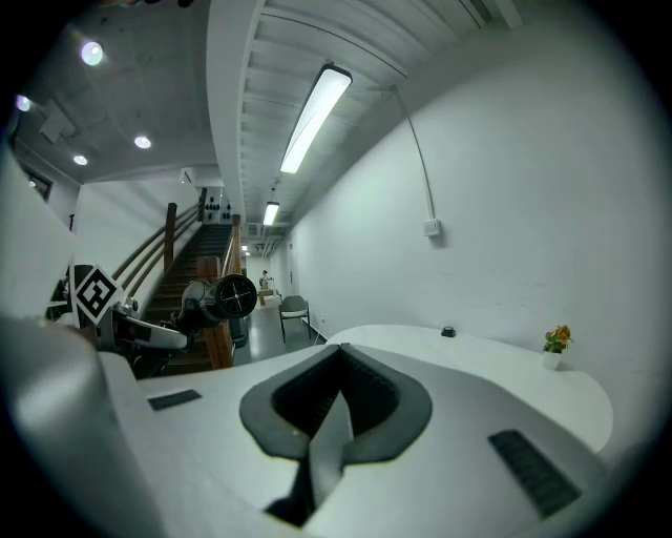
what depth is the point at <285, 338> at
Roughly 253.9 centimeters from the viewpoint.
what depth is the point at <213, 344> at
Roughly 99.0 centimeters from the viewpoint.
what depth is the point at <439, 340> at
Roughly 68.4 centimeters from the viewpoint.
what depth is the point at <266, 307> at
Roughly 484.9 centimeters from the viewpoint.
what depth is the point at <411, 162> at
Roughly 90.1 centimeters from the viewpoint.
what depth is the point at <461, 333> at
Roughly 69.3 centimeters from the viewpoint.
